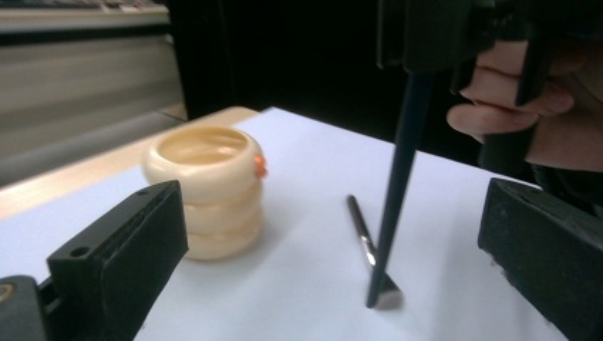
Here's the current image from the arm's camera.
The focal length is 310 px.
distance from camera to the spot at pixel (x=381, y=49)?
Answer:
The camera is 93 millimeters from the spot at pixel (x=381, y=49).
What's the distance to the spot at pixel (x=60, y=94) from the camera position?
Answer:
That's 1281 millimeters.
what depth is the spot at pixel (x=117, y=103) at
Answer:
It's roughly 1507 millimeters from the lens.
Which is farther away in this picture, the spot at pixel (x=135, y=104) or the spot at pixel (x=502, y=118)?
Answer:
The spot at pixel (x=135, y=104), by depth.
